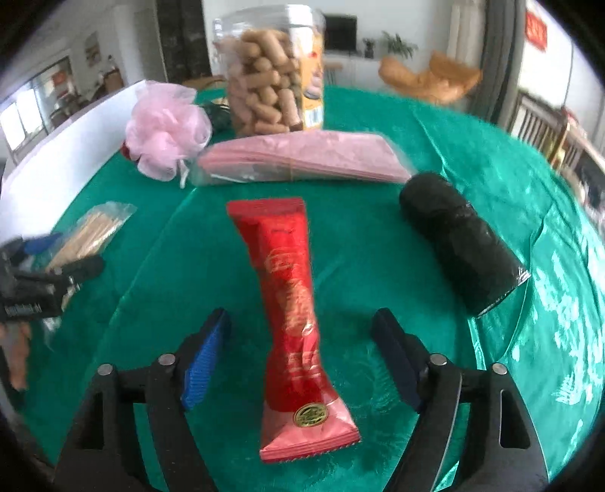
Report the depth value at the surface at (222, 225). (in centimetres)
Somewhere near 16.3cm.
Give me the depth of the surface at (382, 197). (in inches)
Roughly 7.0in.
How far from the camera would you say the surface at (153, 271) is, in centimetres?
The camera is 14.0cm from the surface at (153, 271).
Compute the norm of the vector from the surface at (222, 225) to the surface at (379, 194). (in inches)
Approximately 4.9in.
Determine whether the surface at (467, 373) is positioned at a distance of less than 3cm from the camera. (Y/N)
N
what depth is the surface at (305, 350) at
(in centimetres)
Roughly 7.1cm.
